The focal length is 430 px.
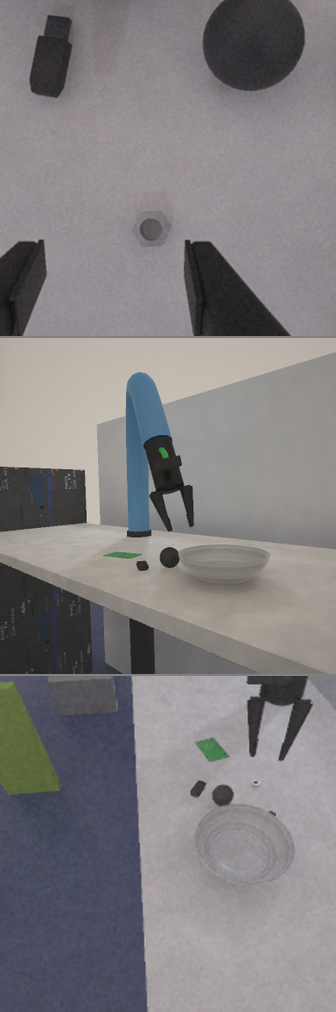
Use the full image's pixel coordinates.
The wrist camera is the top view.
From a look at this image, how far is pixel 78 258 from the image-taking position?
21.2cm

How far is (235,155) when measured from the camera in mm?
207

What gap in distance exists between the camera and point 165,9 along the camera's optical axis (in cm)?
21.4

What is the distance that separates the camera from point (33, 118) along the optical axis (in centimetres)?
21.9

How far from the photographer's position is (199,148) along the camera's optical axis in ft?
0.685

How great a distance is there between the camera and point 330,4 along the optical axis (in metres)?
0.206

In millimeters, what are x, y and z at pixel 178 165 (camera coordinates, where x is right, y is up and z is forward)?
(5, 2, 209)

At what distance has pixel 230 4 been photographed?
0.566 feet

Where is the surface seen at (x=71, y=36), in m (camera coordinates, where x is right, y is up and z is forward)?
(-0.051, 0.069, 0.219)

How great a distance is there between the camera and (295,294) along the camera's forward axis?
7.90 inches
